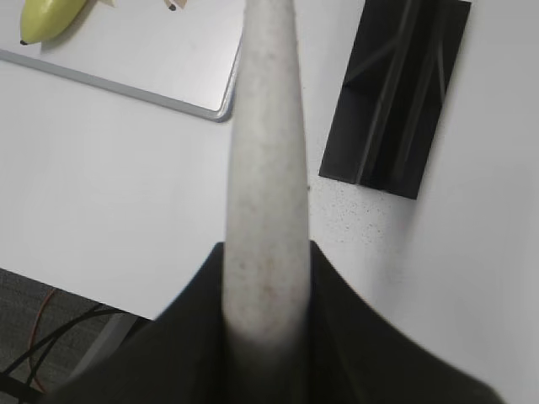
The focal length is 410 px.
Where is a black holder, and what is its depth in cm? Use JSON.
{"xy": [407, 44], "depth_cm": 20.9}
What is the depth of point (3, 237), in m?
0.39
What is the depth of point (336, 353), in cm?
6.7
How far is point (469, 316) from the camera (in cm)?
32.1
